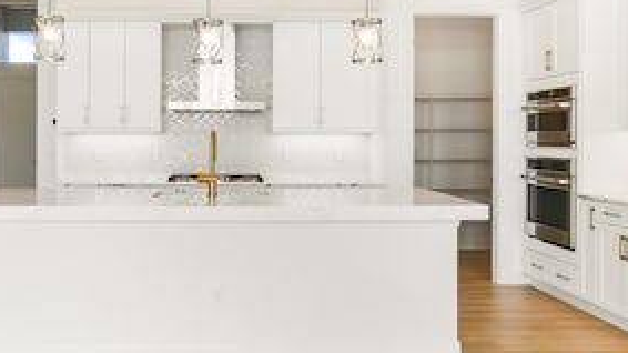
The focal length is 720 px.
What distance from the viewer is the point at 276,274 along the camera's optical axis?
12.6ft

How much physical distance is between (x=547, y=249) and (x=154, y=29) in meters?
3.60

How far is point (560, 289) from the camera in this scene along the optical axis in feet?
18.1

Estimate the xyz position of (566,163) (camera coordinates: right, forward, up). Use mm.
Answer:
(1752, 5344, 102)

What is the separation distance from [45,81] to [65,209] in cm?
333

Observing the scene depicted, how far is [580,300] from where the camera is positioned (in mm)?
5275

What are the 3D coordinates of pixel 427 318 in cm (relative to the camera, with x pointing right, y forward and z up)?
(58, 397, -75)

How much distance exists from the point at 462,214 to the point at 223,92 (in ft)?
10.2

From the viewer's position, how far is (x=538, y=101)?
577 centimetres

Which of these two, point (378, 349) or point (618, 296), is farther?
point (618, 296)

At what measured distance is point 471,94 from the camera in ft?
26.2

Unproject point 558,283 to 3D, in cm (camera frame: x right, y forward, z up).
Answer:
(173, 550, -76)

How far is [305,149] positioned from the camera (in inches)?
261

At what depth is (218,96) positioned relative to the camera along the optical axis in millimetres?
6260

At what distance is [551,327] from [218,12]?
3647 mm

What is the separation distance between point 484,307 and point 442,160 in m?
2.91

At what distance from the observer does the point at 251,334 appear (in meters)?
3.84

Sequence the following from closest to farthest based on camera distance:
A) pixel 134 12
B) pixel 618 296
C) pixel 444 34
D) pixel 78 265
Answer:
pixel 78 265 → pixel 618 296 → pixel 134 12 → pixel 444 34

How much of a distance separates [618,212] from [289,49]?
2866 millimetres

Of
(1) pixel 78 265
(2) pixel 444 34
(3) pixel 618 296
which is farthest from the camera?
(2) pixel 444 34

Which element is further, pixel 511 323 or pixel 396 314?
pixel 511 323

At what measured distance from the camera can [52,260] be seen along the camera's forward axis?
365 cm
